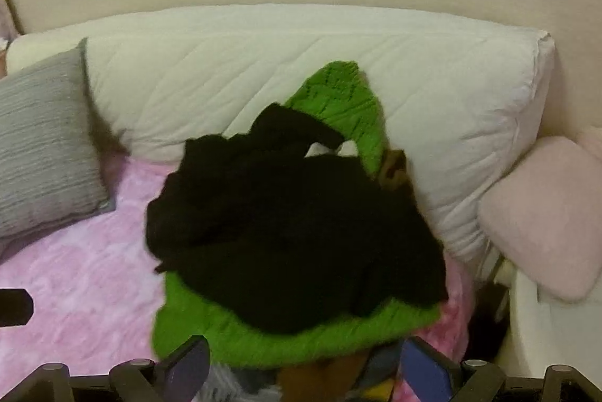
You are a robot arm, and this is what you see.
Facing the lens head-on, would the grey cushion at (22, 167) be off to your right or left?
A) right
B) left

A)

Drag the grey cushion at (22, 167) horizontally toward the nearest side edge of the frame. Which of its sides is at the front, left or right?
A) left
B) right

A)

